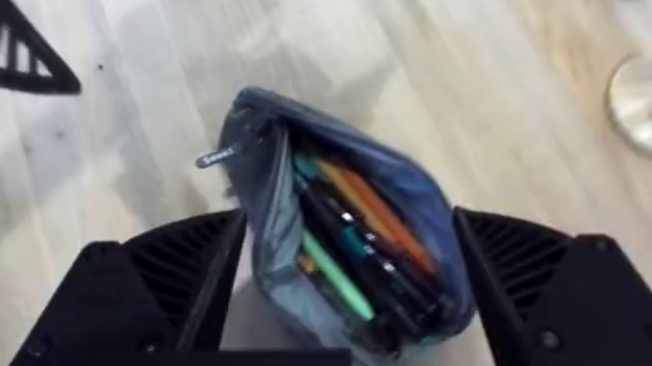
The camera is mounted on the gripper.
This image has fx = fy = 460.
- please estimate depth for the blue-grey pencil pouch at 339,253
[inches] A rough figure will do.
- ~13 inches.
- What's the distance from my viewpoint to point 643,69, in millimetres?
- ~410 millimetres.
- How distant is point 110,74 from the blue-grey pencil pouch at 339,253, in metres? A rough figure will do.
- ~0.25 metres.
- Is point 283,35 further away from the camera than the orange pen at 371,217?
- Yes.
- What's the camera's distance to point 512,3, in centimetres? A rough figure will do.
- ~44 centimetres.
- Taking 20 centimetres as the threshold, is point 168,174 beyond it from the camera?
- Yes.
